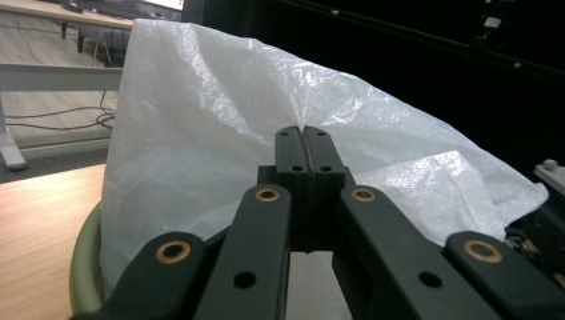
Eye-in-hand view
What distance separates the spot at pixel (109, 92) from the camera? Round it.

It's 239 cm away.

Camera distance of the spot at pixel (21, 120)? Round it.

It's about 172 cm away.

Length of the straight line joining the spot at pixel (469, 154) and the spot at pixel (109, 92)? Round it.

They're about 276 cm apart.

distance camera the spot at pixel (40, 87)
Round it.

154 cm.

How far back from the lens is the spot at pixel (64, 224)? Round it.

Around 40 cm.

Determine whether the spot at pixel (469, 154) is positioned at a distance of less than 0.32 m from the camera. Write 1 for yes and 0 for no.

1

